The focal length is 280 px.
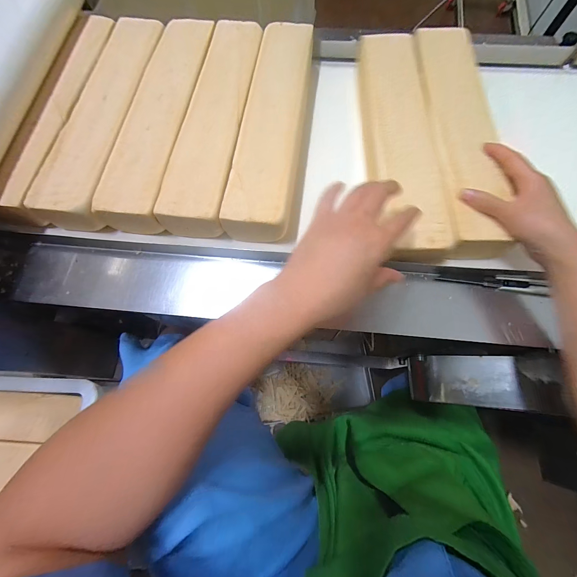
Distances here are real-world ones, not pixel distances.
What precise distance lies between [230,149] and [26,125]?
11.18 inches

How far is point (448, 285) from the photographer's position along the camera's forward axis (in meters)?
0.345

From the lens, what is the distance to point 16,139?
36.8 cm

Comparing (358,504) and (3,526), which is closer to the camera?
(3,526)

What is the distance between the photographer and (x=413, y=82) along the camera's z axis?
385 millimetres

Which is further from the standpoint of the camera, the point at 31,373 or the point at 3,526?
the point at 31,373

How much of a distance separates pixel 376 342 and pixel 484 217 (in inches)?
38.58

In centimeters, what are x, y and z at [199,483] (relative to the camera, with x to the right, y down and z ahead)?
(-6.9, 15.0, 21.4)

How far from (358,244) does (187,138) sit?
28.7cm

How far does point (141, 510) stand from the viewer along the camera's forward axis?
0.164 meters

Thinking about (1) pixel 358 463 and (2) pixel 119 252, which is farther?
(1) pixel 358 463

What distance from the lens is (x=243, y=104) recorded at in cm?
38.0

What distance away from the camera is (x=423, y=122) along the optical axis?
1.196ft

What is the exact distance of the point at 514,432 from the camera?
1053 millimetres

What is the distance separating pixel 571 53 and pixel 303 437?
0.753m

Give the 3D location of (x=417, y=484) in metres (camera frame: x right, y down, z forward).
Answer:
(0.195, 0.295, 0.419)

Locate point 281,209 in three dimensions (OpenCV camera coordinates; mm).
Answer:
(-8, -92, 321)

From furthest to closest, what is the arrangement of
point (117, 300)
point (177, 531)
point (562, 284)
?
point (117, 300) → point (562, 284) → point (177, 531)

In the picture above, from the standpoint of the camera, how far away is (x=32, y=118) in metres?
0.379

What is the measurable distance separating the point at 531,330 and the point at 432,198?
0.209 m

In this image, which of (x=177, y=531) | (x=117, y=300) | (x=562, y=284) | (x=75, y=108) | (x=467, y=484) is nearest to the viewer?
(x=177, y=531)

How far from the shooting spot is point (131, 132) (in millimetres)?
366

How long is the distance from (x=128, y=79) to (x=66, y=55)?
0.421 ft
